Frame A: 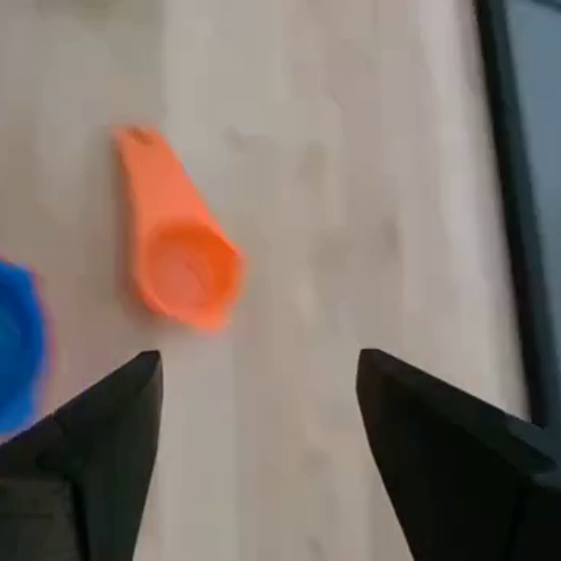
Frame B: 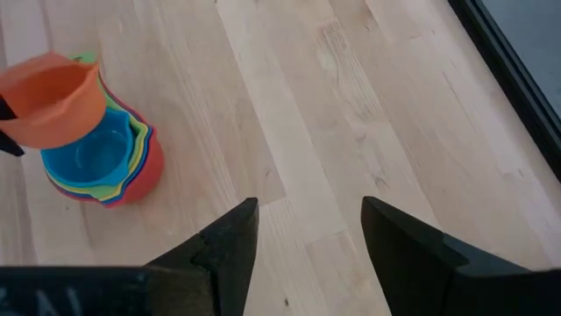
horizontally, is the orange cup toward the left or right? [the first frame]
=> Left
